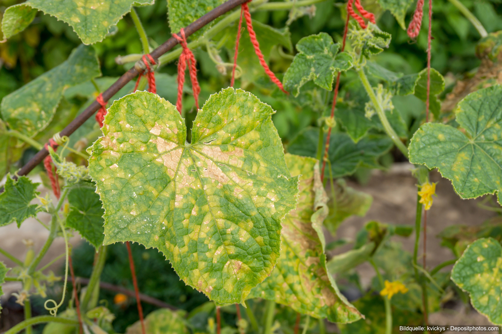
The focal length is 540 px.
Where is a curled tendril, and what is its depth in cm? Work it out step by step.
Pixel: (52, 301)
Endpoints: (54, 316), (61, 222)
Apparent size = √((61 − 54)² + (316 − 222)²) = 94 px
Physical size ≈ 7.7 cm
Depth = focal length × physical size ÷ apparent size = 540 × 7.7 ÷ 94 = 44.2 cm
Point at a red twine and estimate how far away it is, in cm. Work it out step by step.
Pixel: (182, 69)
Endpoints: (180, 113), (182, 28)
Apparent size = √((182 − 180)² + (113 − 28)²) = 85 px
Physical size ≈ 6.5 cm
Depth = focal length × physical size ÷ apparent size = 540 × 6.5 ÷ 85 = 41.3 cm
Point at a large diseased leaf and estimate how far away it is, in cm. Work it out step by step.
Pixel: (197, 187)
Endpoints: (111, 106), (275, 261)
Apparent size = √((275 − 111)² + (261 − 106)²) = 226 px
Physical size ≈ 15.7 cm
Depth = focal length × physical size ÷ apparent size = 540 × 15.7 ÷ 226 = 37.5 cm
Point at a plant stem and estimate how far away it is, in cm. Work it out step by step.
Pixel: (382, 113)
Endpoints: (358, 70), (406, 156)
Apparent size = √((406 − 358)² + (156 − 70)²) = 98 px
Physical size ≈ 8.6 cm
Depth = focal length × physical size ÷ apparent size = 540 × 8.6 ÷ 98 = 47.4 cm
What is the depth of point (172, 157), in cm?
37.7
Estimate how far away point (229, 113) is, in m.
0.38
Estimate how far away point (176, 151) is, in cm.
38.0
